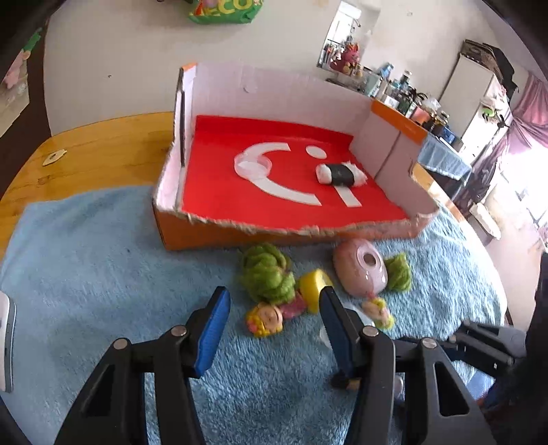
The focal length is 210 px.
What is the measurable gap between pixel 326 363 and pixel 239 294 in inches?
2.97

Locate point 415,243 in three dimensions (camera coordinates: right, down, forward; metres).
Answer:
(0.171, 0.007, 0.215)

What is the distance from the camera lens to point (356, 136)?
304mm

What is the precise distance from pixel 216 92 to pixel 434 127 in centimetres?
156.3

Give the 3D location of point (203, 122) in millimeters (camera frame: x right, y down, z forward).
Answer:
(-95, -155, 242)

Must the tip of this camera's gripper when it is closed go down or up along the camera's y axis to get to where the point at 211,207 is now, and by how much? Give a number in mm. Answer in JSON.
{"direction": "up", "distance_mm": 60}

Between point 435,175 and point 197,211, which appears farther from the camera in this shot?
point 435,175

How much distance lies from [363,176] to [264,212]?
0.473 feet

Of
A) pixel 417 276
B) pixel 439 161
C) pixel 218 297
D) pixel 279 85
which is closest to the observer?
pixel 218 297

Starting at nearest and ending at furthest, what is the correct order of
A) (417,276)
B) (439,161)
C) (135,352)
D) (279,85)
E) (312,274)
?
(135,352)
(312,274)
(417,276)
(279,85)
(439,161)

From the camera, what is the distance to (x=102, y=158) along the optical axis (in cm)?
19.6

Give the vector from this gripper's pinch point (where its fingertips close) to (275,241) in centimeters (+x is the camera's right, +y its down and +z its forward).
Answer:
(0.1, -3.2, 1.4)

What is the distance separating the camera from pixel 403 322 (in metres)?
0.146

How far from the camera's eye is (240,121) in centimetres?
25.5

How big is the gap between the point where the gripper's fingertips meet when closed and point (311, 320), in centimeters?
3.4

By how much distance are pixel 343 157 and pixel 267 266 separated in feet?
0.829

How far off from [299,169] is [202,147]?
12.4 centimetres

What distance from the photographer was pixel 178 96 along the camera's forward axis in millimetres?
128

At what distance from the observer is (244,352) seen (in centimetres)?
11.3

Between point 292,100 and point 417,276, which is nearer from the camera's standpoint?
point 417,276

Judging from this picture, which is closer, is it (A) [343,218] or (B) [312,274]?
(B) [312,274]

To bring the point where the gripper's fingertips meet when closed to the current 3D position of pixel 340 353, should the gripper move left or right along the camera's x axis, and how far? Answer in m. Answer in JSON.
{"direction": "right", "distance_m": 0.028}

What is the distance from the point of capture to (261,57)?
2.710ft

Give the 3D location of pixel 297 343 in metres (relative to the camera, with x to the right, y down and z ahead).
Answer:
(0.015, 0.069, 0.124)

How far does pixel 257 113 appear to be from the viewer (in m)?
0.256

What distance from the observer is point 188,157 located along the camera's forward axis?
0.704ft
